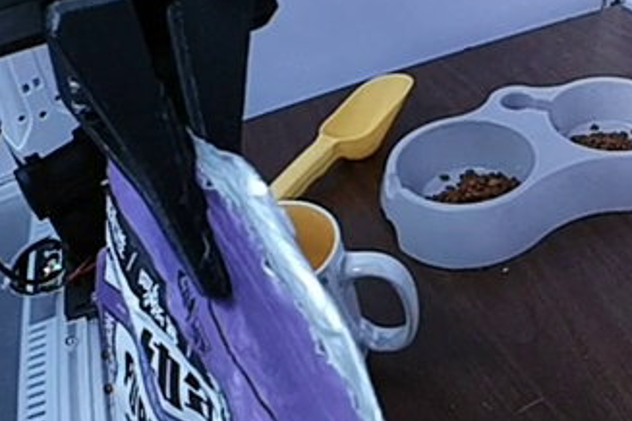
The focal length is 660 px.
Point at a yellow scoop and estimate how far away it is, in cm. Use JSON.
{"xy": [352, 132], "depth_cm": 64.7}
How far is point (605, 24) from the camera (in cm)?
84.9
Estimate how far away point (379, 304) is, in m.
0.50
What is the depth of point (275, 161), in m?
0.70
